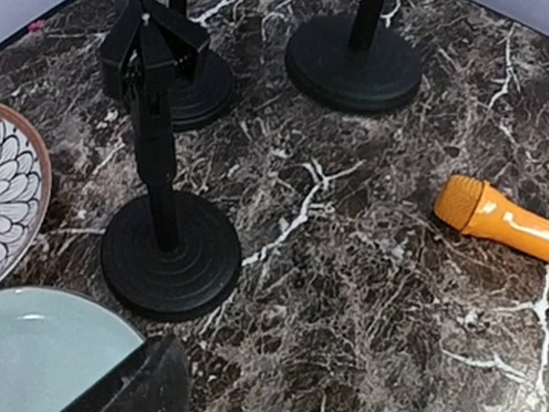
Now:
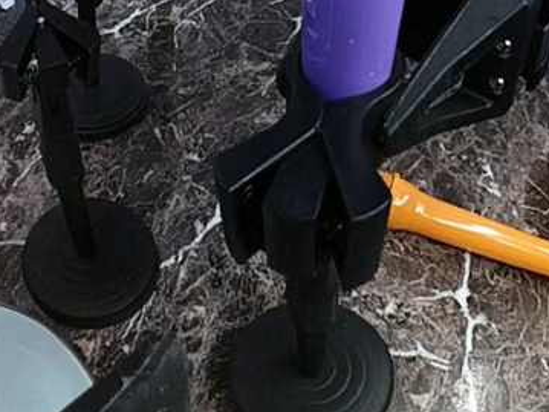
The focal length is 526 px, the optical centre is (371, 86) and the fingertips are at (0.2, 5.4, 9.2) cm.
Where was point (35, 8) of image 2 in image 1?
[140, 4]
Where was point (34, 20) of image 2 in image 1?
[138, 17]
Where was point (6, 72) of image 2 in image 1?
[108, 70]
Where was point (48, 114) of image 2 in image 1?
[146, 111]
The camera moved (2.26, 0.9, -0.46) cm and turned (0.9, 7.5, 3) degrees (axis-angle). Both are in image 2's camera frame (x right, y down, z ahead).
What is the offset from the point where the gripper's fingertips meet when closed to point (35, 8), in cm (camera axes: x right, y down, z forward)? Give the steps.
Match in image 1: (140, 4)
Lens distortion: too large to triangulate
Depth by eye ~ 21.0 cm
Right of the camera ~ -15.7 cm
Down from the camera ~ -3.6 cm
From the fingertips = (right, down, depth) - fingertips = (-15.7, -3.6, 21.0) - (0.2, 5.4, 9.2) = (-15.9, -9.0, 11.8) cm
Would the fingertips close on that exact spot? no
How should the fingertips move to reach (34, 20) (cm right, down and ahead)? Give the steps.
Match in image 1: (138, 17)
Lens distortion: too large to triangulate
Depth by eye ~ 20.5 cm
Right of the camera ~ -15.4 cm
Down from the camera ~ -3.0 cm
From the fingertips = (right, down, depth) - fingertips = (-15.4, -3.0, 20.5) - (0.2, 5.4, 9.2) = (-15.6, -8.4, 11.3) cm
Would the fingertips close on that exact spot? no
